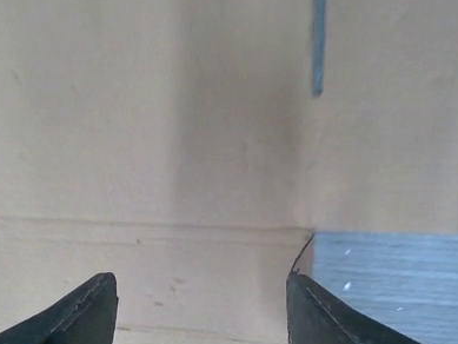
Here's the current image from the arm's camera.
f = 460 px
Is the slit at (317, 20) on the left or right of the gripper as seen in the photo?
I'm going with right.
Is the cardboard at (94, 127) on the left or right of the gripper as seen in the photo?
I'm going with left.
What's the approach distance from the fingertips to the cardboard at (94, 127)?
94 mm ahead.
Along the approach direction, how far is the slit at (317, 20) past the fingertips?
Roughly 98 mm ahead of the tips.
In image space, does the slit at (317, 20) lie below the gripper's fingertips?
No.
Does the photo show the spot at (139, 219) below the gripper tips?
No.
